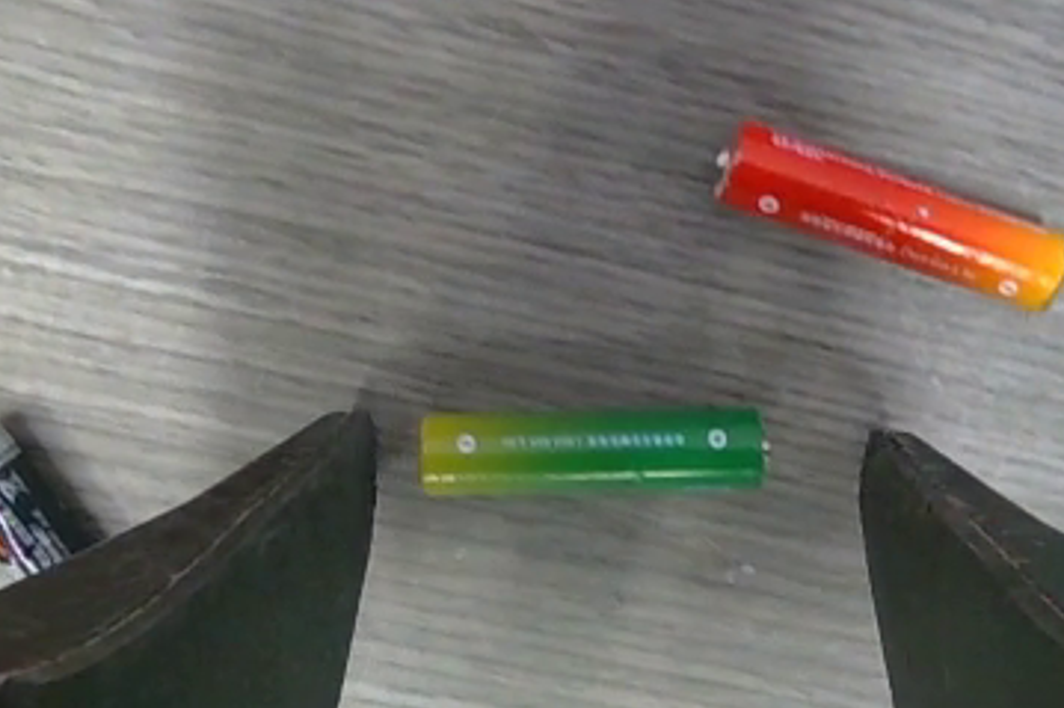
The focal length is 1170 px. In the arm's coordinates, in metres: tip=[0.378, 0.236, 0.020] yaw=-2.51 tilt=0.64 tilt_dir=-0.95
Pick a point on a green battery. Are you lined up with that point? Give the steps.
Green battery: pixel (591, 451)
Going straight down, the gripper lands at: (613, 450)
Error right in the image ≈ -0.002 m
Error up in the image ≈ 0.002 m
Image right, in the arm's axes = (cos(yaw), sin(yaw)) = (cos(-2.51), sin(-2.51)) = (-0.807, -0.590)
Image up, in the arm's axes = (-sin(yaw), cos(yaw)) = (0.590, -0.807)
Move = error right × image right + error up × image up = -0.002 × (-0.807, -0.590) + 0.002 × (0.590, -0.807) = (0.003, 0.000) m
Goal = tip + move = (0.378, 0.236) + (0.003, 0.000) = (0.381, 0.236) m
Distance to move = √(0.003² + 0.000²) = 0.003 m
Lined up (within 0.02 m)? 0.003 < 0.02, so yes
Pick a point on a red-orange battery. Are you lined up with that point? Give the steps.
Red-orange battery: pixel (887, 217)
Going straight down, the gripper lands at: (613, 450)
Error right in the image ≈ 0.032 m
Error up in the image ≈ 0.031 m
Image right, in the arm's axes = (cos(yaw), sin(yaw)) = (cos(-2.51), sin(-2.51)) = (-0.807, -0.590)
Image up, in the arm's axes = (-sin(yaw), cos(yaw)) = (0.590, -0.807)
Move = error right × image right + error up × image up = 0.032 × (-0.807, -0.590) + 0.031 × (0.590, -0.807) = (-0.008, -0.044) m
Goal = tip + move = (0.378, 0.236) + (-0.008, -0.044) = (0.370, 0.192) m
Distance to move = √((-0.008)² + (-0.044)²) = 0.045 m
Lined up (within 0.02 m)? 0.045 ≥ 0.02, so no
